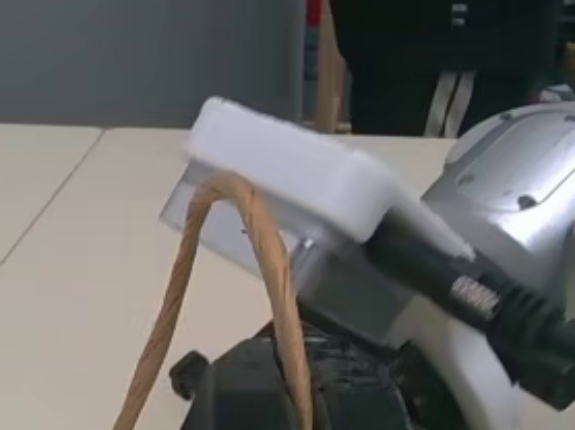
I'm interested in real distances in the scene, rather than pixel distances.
Q1. Distance, the point at (x=365, y=182) to the point at (x=75, y=209)?
A1. ~446 millimeters

Q2. Distance, the point at (x=174, y=207) to the point at (x=456, y=158)?
A2. ~109 millimeters

Q3. Distance, the point at (x=451, y=21) to the point at (x=56, y=232)?
A3. ~610 millimeters

Q4. In this picture, how far from the camera is the point at (x=451, y=21)?
A4. ~975 millimeters

